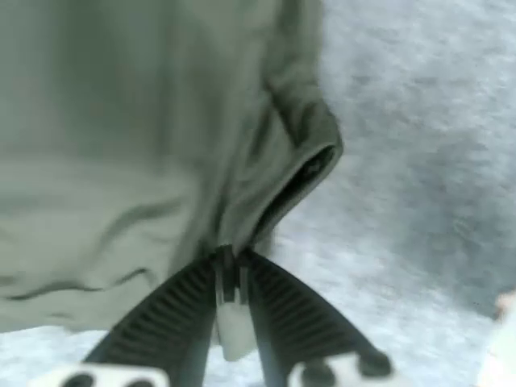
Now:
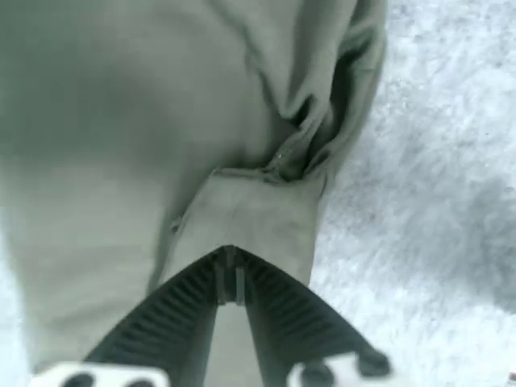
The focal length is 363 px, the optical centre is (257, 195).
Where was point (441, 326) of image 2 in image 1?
[398, 311]
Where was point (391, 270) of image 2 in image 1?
[340, 226]
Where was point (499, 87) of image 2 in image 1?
[471, 14]
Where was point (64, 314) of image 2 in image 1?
out of view
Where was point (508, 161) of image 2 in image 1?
[483, 111]
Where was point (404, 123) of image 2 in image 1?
[357, 44]
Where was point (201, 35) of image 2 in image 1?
out of view
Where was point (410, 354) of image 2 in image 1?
hidden
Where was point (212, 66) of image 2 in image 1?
out of view
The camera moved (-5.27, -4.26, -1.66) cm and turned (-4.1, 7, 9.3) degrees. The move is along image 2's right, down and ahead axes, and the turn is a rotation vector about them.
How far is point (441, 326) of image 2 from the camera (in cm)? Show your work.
Same point in image 1: (398, 311)
Lens distortion: small
Without the rotation = (398, 311) rotated by (4.1, -7, -9.3) degrees = (361, 260)
Disparity in x = 361 − 441 = -80 px
Pixels from centre = 361 − 257 = 104 px
Depth = (focal length × move right − pixels from centre × move ahead) ÷ disparity = (363 × (-5.27) − 104 × (-1.66)) ÷ (-80) = (-1913.01 − (-172.64)) ÷ (-80) = -1740.37 ÷ (-80) = 21.8 cm
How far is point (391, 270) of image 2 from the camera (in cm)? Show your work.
Same point in image 1: (340, 226)
Lens distortion: small
Without the rotation = (340, 226) rotated by (4.1, -7, -9.3) degrees = (296, 190)
Disparity in x = 296 − 391 = -95 px
Pixels from centre = 296 − 257 = 39 px
Depth = (focal length × move right − pixels from centre × move ahead) ÷ disparity = (363 × (-5.27) − 39 × (-1.66)) ÷ (-95) = (-1913.01 − (-64.74)) ÷ (-95) = -1848.27 ÷ (-95) = 19.5 cm
